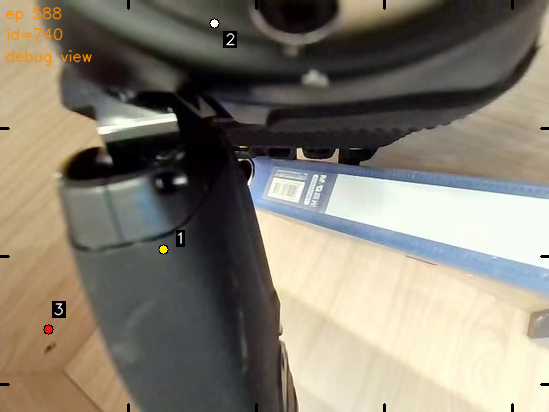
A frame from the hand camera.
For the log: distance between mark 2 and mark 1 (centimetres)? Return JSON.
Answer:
{"value_cm": 3.8}
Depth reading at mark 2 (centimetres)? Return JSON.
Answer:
{"value_cm": 3.7}
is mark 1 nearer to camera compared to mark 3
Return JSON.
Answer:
{"value": true}
